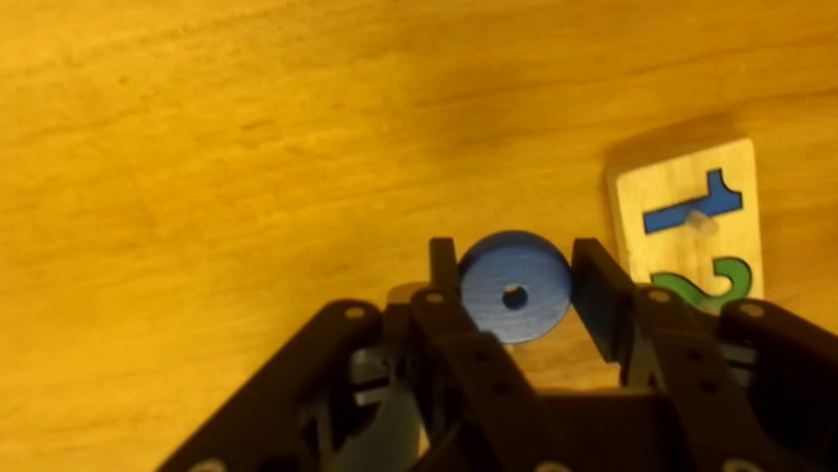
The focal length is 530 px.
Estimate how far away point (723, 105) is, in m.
0.203
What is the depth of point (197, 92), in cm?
19.2
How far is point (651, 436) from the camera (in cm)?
8.6
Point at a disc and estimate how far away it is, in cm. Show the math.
Pixel: (492, 295)
Endpoints: (516, 231), (516, 343)
Size in the image = 343 - 231 = 112 px
Physical size ≈ 3.3 cm
Distance from the camera = focal length * physical size / size in the image = 530 * 3.3 / 112 = 15.6 cm
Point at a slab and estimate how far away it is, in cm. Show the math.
Pixel: (666, 255)
Endpoints: (616, 240), (759, 221)
Size in the image = sqrt((759 - 616)^2 + (240 - 221)^2) = 144 px
Physical size ≈ 5.5 cm
Distance from the camera = focal length * physical size / size in the image = 530 * 5.5 / 144 = 20.2 cm
